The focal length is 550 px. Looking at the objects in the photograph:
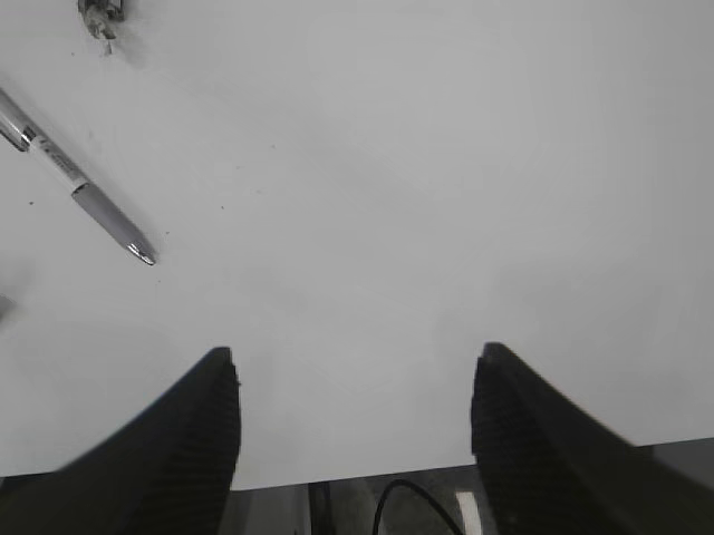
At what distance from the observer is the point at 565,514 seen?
7.5 cm

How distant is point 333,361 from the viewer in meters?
0.328

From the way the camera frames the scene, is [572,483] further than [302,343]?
No

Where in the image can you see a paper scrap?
(104, 15)

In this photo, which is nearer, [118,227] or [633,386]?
[118,227]

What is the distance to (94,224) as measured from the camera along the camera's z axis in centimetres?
30.8

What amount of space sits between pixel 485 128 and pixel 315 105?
0.323 feet

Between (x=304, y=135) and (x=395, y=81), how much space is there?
0.195ft

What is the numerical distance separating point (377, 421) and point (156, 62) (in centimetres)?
24.2

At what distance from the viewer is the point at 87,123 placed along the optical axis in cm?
30.1

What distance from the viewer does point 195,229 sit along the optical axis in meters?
0.312

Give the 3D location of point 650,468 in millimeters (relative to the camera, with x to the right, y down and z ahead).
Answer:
(39, 29, 73)

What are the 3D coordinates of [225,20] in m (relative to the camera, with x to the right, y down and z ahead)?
(-0.072, -0.123, 0.299)

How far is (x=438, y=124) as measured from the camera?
0.313 meters

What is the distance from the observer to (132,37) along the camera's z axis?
0.974 feet

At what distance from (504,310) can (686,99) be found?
0.527 feet

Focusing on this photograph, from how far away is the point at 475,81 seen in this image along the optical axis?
0.311m

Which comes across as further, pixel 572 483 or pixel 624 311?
pixel 624 311
